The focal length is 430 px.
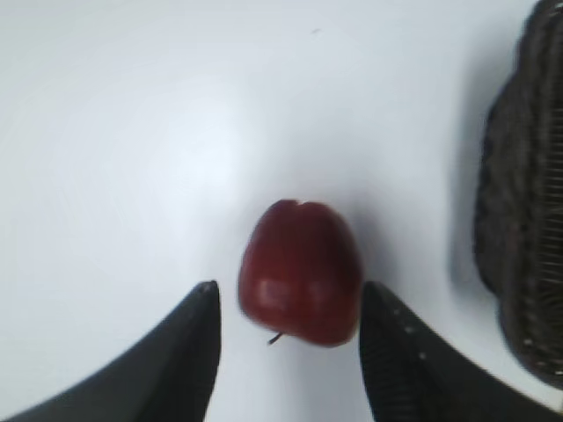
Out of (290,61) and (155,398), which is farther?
(290,61)

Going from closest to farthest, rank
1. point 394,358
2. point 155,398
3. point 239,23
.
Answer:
point 155,398 → point 394,358 → point 239,23

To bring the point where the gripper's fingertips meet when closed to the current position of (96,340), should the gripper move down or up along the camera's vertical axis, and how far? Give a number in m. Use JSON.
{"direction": "down", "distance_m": 0.060}

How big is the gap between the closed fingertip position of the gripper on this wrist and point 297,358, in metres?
0.18

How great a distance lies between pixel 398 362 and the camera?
85mm

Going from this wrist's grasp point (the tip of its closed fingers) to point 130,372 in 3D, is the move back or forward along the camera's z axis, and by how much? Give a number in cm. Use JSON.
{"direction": "back", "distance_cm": 4.5}

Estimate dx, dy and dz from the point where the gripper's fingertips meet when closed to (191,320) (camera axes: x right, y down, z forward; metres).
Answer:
(-0.022, -0.006, -0.027)

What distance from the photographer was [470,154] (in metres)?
0.27

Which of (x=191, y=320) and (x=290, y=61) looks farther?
(x=290, y=61)

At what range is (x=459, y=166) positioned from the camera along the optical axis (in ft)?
0.89

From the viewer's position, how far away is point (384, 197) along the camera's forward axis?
27.3 centimetres

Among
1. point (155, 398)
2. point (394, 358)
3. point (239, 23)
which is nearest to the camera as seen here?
point (155, 398)

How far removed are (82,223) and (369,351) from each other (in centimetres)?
22.7

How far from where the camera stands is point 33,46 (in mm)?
269

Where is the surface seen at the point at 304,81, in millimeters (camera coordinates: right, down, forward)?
(13, -73, 269)

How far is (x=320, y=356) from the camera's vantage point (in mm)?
282

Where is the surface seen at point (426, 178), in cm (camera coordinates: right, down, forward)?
(8.9, -1.3, 27.1)

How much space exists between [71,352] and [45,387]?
30 mm

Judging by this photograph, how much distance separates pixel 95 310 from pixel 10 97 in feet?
0.47

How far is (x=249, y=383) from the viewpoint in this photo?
28.6cm

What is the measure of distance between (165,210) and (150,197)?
1.3 cm

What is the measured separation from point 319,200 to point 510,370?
16.4cm

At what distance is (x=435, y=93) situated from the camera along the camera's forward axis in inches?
10.55

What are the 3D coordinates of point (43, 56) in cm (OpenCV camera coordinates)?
(-14.9, -8.8, 27.0)

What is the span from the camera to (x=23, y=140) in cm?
27.3

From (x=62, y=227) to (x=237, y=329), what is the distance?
129 millimetres
